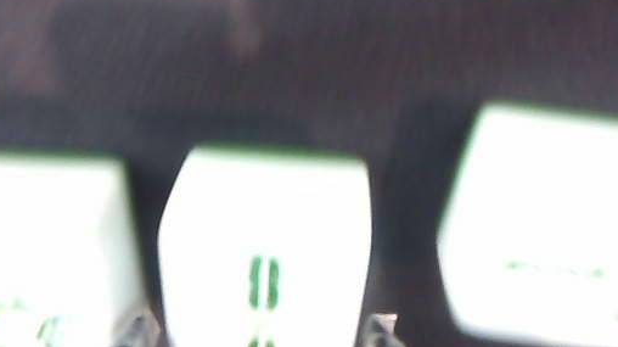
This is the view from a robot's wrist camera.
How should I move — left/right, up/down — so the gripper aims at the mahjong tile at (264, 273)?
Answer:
right 0.2 cm; up 1.5 cm
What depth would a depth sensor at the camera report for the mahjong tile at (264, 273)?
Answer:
about 8.9 cm
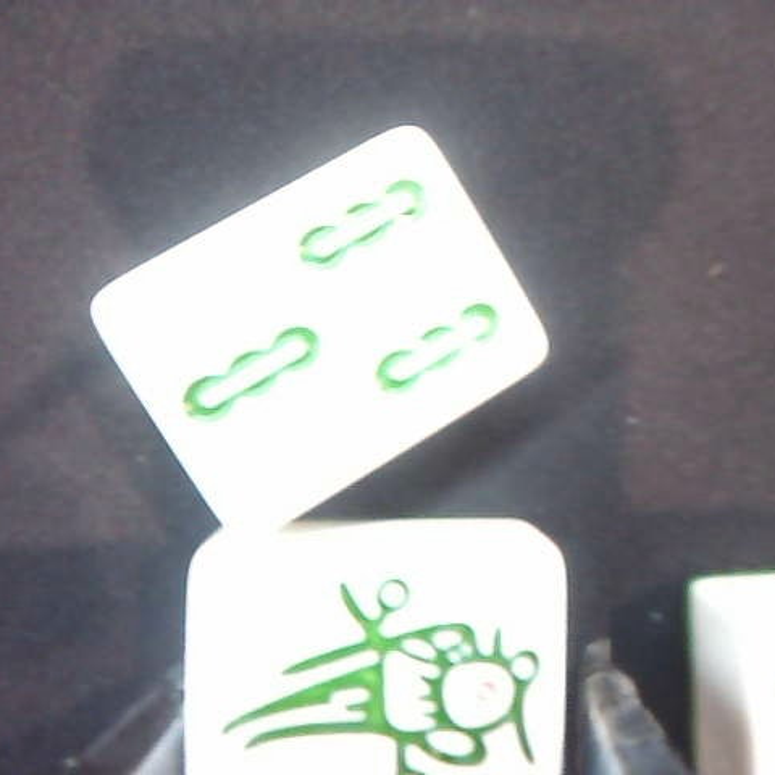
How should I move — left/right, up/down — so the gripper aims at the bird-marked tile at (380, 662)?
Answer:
left 0.0 cm; up 1.1 cm
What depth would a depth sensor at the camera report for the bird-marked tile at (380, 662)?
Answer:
about 8.4 cm
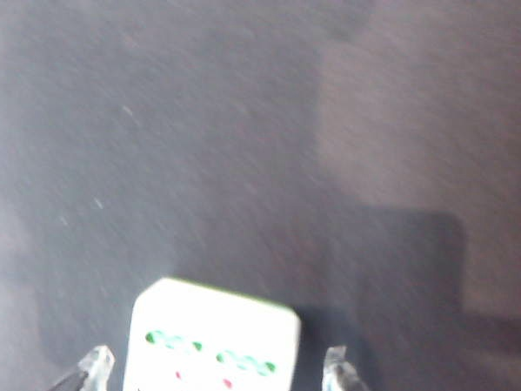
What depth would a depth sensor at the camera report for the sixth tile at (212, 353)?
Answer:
about 10.8 cm
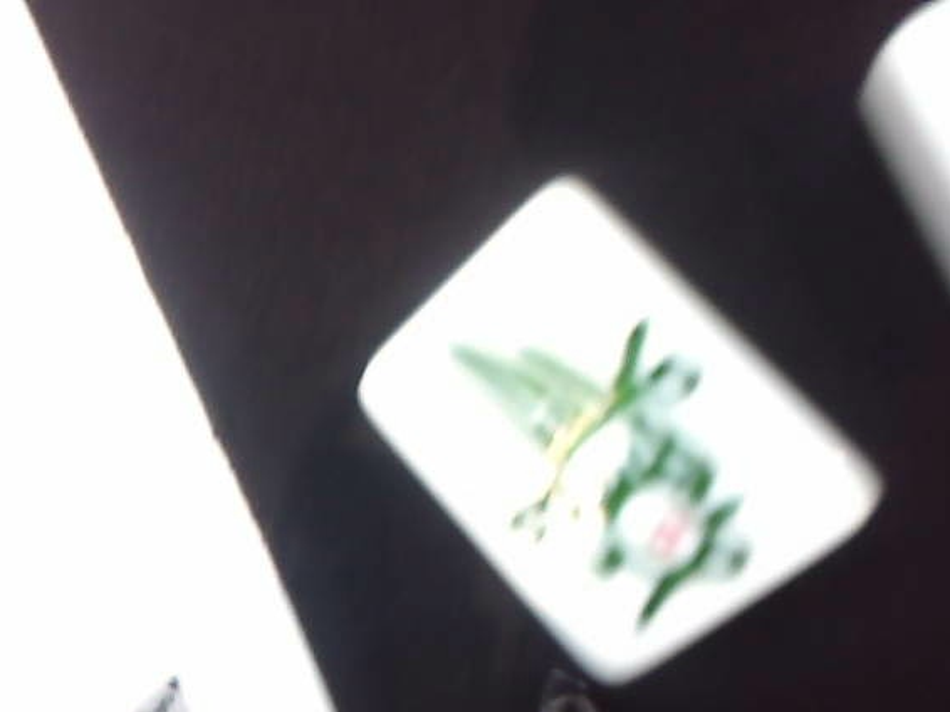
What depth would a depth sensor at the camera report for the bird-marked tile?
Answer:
about 7.2 cm
